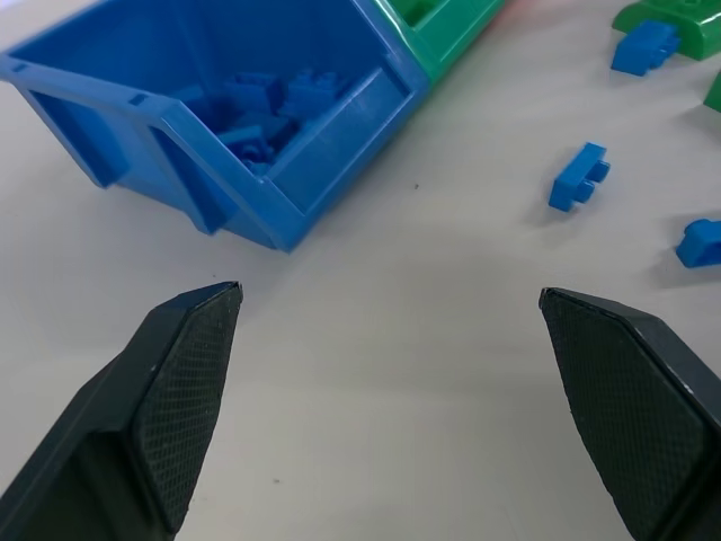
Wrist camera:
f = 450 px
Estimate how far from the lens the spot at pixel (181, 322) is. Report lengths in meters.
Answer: roughly 0.072 metres
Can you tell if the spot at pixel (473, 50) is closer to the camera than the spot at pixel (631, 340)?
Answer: no
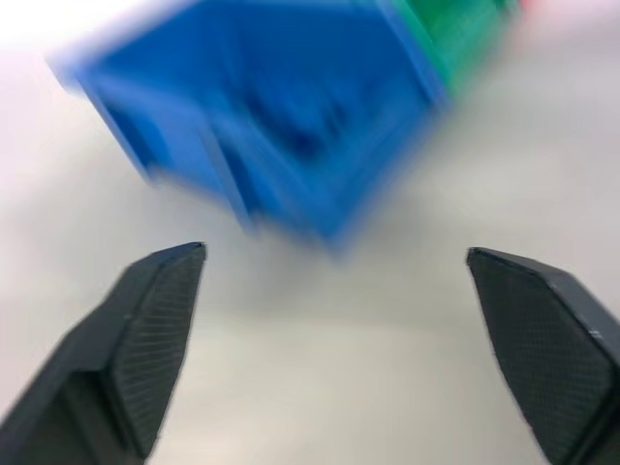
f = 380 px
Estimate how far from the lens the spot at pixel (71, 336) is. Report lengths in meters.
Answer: roughly 0.062 metres
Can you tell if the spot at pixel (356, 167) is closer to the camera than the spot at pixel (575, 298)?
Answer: no
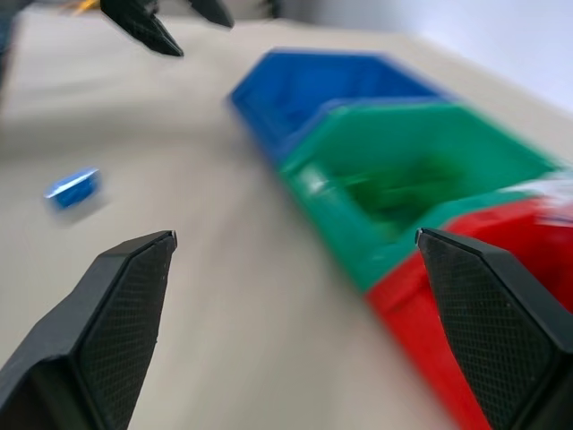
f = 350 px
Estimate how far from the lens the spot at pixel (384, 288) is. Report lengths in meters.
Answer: roughly 0.203 metres
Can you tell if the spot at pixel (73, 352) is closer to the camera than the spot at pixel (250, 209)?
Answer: yes
